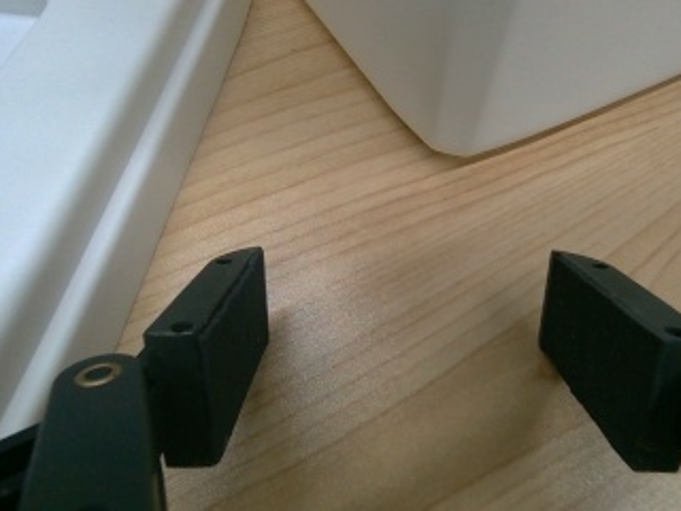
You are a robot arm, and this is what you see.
From the camera's viewpoint, the farther of the surface at (13,284) and the surface at (309,303) is the surface at (309,303).
From the lens, the surface at (13,141) is about 103 millimetres away.
A string stretched from the surface at (652,277) to the surface at (69,301) would measure 136 millimetres.
From where the picture was taken, the surface at (477,418) is about 99 millimetres away.
The surface at (369,426) sits 99 millimetres from the camera.
The distance of the surface at (309,303) from the surface at (369,426) is about 32 millimetres.
The picture puts the surface at (652,277) at a depth of 114 millimetres.
